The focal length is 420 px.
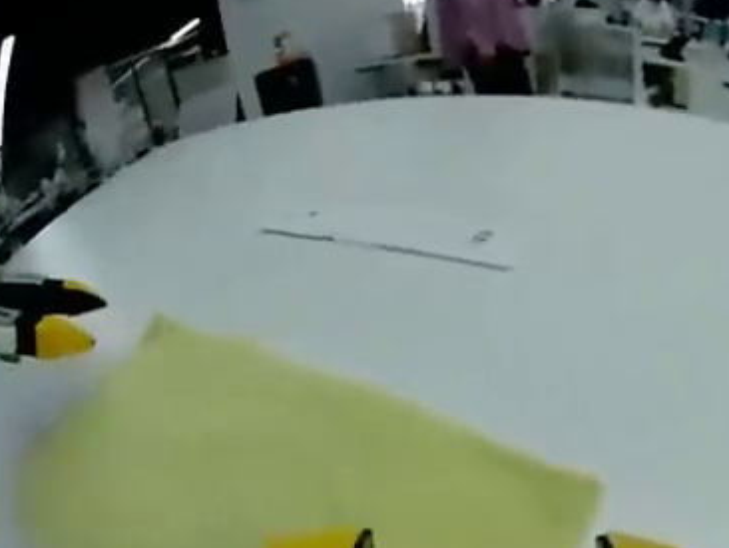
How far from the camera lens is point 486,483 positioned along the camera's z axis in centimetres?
15.5

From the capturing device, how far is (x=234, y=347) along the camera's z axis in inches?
11.65

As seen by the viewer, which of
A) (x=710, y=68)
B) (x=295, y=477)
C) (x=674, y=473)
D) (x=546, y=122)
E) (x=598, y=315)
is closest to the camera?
(x=674, y=473)

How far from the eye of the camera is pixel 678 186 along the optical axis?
1.090 feet

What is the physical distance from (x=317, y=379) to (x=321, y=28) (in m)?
2.873

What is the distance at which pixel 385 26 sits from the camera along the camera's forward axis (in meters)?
2.266

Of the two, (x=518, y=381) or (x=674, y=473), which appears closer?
(x=674, y=473)

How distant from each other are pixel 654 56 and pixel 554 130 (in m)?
1.601

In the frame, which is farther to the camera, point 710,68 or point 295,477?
point 710,68

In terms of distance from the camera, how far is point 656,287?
230 mm

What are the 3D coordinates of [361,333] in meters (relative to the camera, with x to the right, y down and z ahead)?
(-0.002, 0.039, 0.275)

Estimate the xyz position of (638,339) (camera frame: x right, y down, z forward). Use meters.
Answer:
(0.154, 0.034, 0.201)

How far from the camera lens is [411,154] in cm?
54.2

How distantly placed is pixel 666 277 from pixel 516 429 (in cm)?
16.0

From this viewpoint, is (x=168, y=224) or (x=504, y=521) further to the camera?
(x=168, y=224)

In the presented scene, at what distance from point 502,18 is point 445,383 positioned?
1630mm

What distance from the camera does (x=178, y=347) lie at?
12.35 inches

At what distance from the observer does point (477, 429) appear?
0.190 metres

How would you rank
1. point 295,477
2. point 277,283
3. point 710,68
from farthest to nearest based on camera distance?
point 710,68, point 277,283, point 295,477

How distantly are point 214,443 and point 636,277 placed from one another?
0.945 feet

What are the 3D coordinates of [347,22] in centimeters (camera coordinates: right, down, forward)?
(-22.5, -173.5, 257.0)

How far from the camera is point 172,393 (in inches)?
10.55

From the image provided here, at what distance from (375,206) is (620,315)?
271 millimetres
